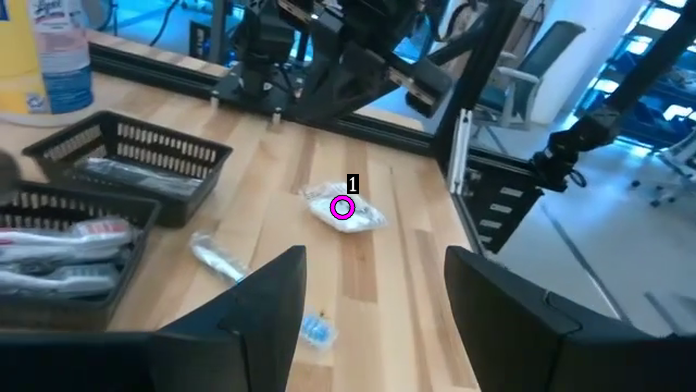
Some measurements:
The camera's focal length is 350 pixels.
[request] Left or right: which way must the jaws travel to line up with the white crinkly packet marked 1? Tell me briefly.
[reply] Left for the white crinkly packet marked 1.
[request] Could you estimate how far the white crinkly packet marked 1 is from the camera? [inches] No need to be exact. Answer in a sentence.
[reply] I'd estimate 18 in.
